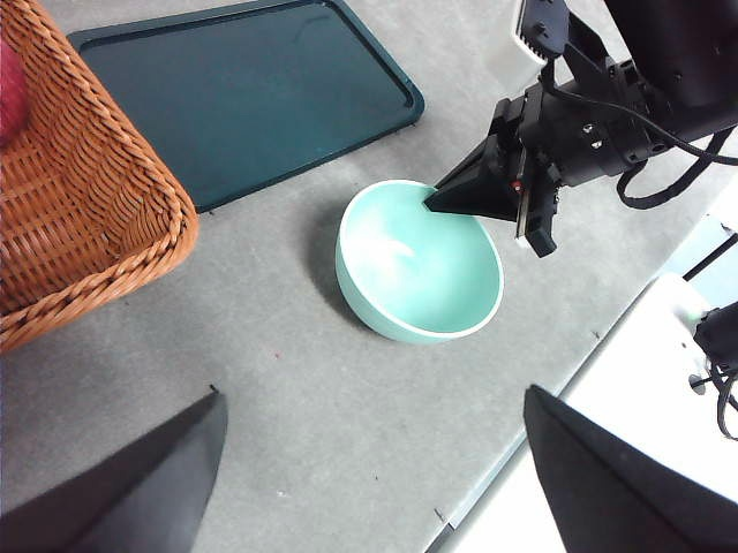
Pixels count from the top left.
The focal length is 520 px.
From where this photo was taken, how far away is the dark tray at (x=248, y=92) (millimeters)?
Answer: The dark tray at (x=248, y=92) lies at roughly 416mm from the camera.
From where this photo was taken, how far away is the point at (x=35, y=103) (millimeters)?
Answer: The point at (x=35, y=103) lies at roughly 313mm from the camera.
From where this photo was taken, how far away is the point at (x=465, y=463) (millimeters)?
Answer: The point at (x=465, y=463) lies at roughly 350mm from the camera.
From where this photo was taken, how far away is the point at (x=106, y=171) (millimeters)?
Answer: The point at (x=106, y=171) lies at roughly 298mm from the camera.
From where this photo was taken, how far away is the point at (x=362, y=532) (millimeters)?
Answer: The point at (x=362, y=532) lies at roughly 305mm from the camera.
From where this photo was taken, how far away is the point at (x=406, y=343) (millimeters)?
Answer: The point at (x=406, y=343) lies at roughly 375mm from the camera.
